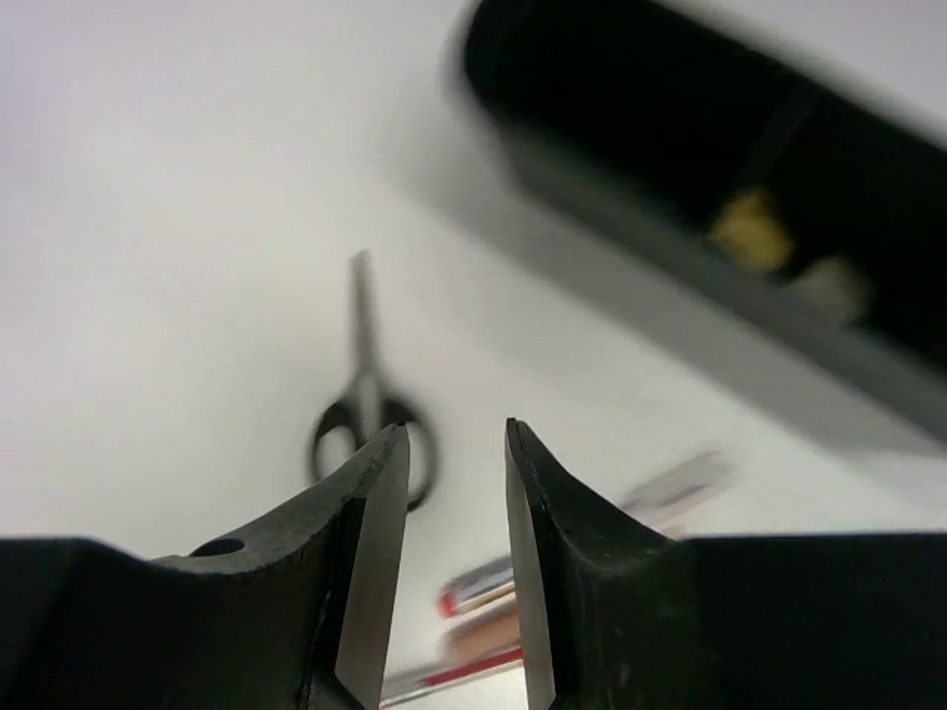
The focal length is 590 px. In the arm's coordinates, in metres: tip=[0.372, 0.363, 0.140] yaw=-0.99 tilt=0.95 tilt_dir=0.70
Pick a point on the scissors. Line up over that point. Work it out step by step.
Scissors: at (366, 406)
Where the gripper would land: (505, 418)
Gap right in the image ≈ -0.063 m
Gap up in the image ≈ 0.006 m
Image right, in the arm's axes = (cos(yaw), sin(yaw)) = (cos(-0.99), sin(-0.99)) = (0.549, -0.836)
Image up, in the arm's axes = (-sin(yaw), cos(yaw)) = (0.836, 0.549)
Move = gap right × image right + gap up × image up = -0.063 × (0.549, -0.836) + 0.006 × (0.836, 0.549) = (-0.030, 0.056) m
Target = tip + move = (0.372, 0.363) + (-0.030, 0.056) = (0.342, 0.419) m
Distance to move = √((-0.030)² + 0.056²) = 0.064 m
Lined up to begin with (within 0.02 m)? 0.064 ≥ 0.02, so no
